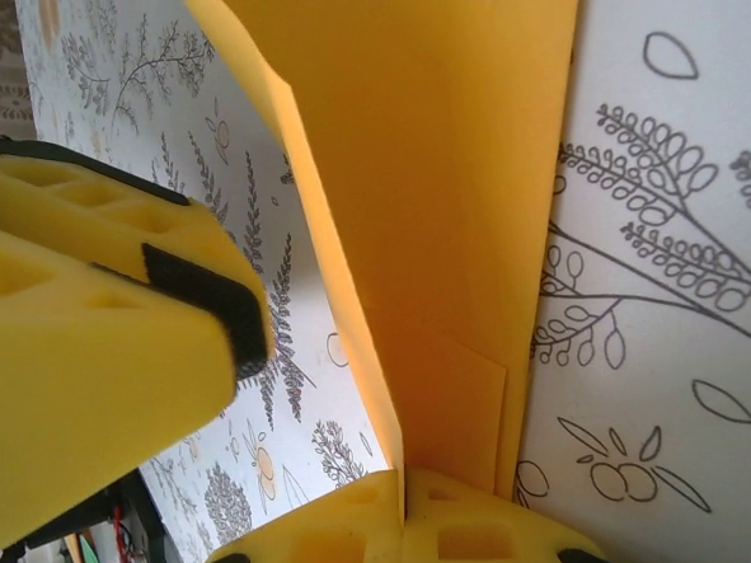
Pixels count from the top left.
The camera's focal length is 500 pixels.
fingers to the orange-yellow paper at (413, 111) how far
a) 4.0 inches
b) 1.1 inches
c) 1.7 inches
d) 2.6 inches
d

